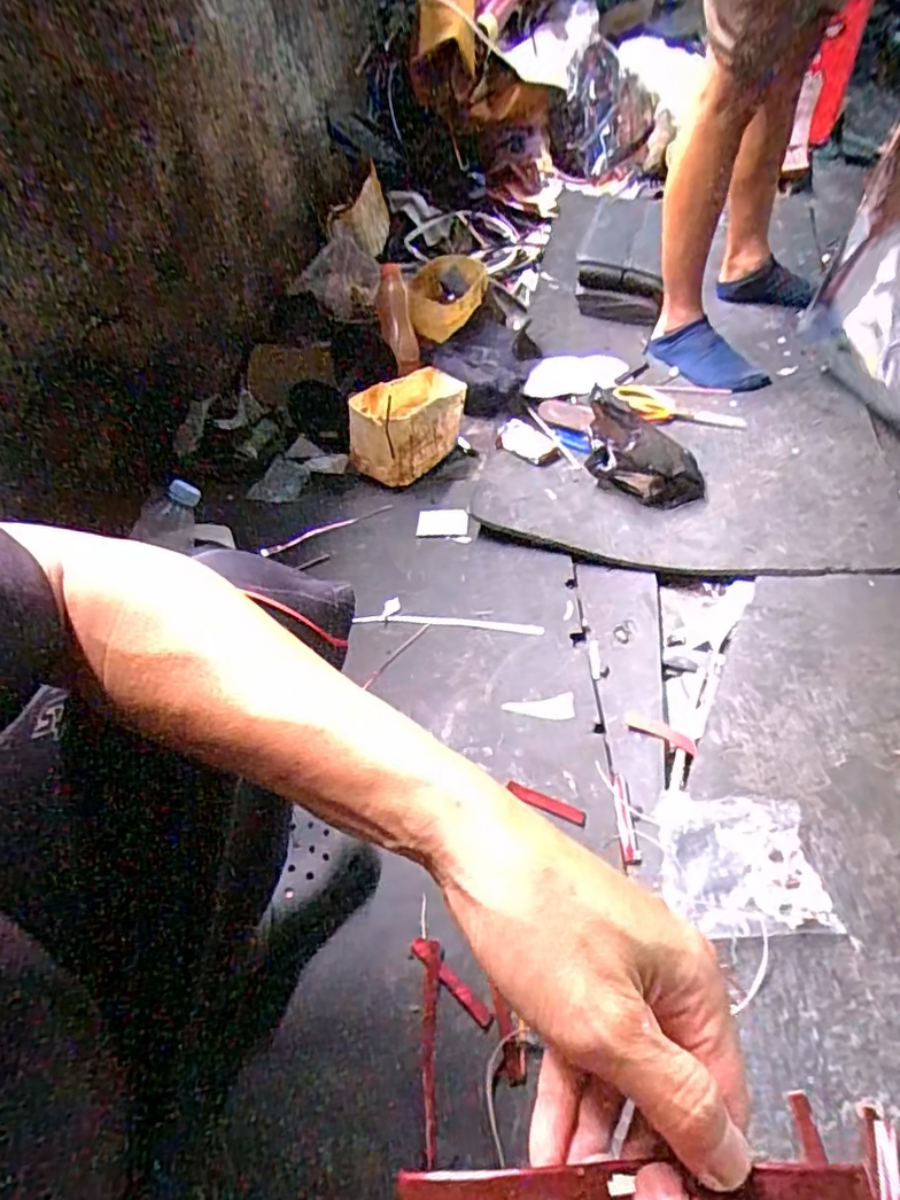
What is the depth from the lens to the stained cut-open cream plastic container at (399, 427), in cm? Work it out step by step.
Edge pixels: (407, 374), (407, 487)
Real span across the line of sight ≈ 17.4 cm
Span in pixels = 487 − 374 = 113 px
Focal length ≈ 670 px
Distance from the camera = focal length × real span / span in pixels = 670 × 17.4 / 113 = 103.2 cm
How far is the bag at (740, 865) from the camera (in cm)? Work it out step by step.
Edge pixels: (662, 895), (830, 896)
Real span across the line of sight ≈ 14.8 cm
Span in pixels = √((830 − 662)² + (896 − 895)²) = 168 px
Distance from the camera = focal length × real span / span in pixels = 670 × 14.8 / 168 = 59.0 cm
